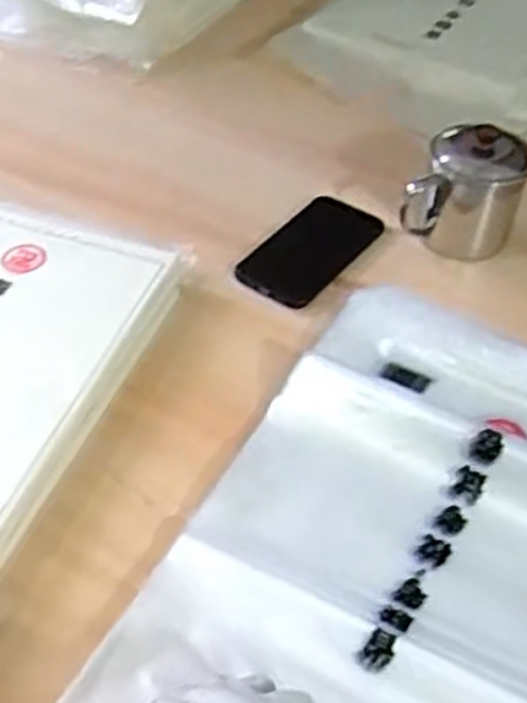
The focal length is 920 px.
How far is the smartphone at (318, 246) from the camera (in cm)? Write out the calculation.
Edges: (260, 294), (354, 206)
True size across the view: about 11.8 cm
Size in the image = sqrt((354 - 260)^2 + (294 - 206)^2) = 129 px
Depth = focal length * true size / size in the image = 920 * 11.8 / 129 = 84.2 cm
